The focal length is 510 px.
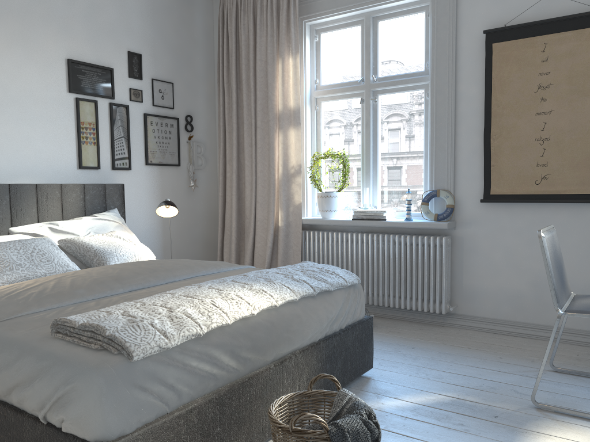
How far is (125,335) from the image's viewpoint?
4.92 feet

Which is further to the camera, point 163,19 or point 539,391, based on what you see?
point 163,19

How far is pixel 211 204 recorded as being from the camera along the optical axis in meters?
4.80

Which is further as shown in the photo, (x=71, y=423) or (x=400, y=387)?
(x=400, y=387)

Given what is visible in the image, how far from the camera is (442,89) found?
357cm

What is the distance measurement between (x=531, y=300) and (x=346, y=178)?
5.24ft

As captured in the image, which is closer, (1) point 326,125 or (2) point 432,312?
(2) point 432,312

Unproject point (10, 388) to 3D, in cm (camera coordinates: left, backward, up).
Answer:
(89, -159, -49)

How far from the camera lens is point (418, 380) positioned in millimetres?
2632

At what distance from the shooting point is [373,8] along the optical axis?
3.86 m

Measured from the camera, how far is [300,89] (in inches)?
166

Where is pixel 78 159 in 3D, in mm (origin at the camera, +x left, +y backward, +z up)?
(1552, -3656, 506)

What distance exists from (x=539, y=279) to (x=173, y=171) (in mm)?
2963

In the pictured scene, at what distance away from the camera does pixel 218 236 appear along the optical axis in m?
4.45

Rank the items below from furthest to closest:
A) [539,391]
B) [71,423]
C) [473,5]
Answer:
[473,5]
[539,391]
[71,423]

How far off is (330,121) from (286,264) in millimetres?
1247

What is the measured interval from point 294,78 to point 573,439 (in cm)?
304

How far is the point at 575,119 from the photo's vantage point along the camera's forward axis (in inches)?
122

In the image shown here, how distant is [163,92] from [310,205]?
1544mm

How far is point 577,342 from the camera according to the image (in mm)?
3191

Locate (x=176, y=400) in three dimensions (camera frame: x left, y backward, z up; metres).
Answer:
(0.36, -1.57, -0.52)

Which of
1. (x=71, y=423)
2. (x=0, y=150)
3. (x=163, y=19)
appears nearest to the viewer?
(x=71, y=423)

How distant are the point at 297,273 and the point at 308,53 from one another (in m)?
2.48
